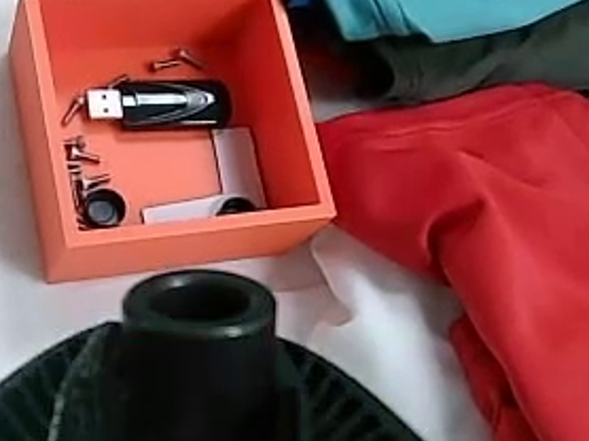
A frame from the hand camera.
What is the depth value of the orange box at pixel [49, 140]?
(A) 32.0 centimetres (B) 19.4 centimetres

A

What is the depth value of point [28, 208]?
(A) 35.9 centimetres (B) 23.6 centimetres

A

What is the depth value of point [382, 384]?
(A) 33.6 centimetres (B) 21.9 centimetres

A

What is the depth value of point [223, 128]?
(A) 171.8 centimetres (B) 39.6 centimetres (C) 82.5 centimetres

B

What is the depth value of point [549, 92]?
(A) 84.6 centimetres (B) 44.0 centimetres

B

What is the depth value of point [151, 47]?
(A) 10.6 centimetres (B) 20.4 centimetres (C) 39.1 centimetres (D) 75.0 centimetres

C

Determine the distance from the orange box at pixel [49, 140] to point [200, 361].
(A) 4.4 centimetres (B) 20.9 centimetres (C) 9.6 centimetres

B

